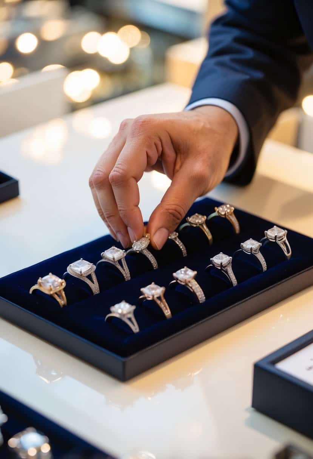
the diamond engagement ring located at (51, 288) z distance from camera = 649 mm
